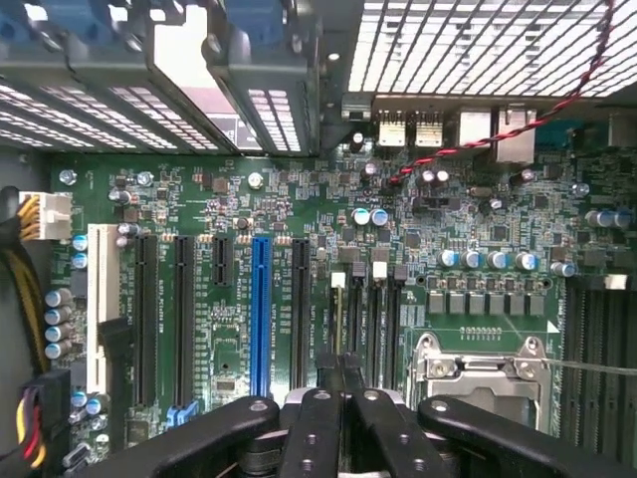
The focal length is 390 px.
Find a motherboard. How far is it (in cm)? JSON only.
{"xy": [242, 268], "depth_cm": 20.9}
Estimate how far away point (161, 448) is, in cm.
8.1
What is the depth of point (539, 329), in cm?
20.7
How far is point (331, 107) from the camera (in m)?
0.186
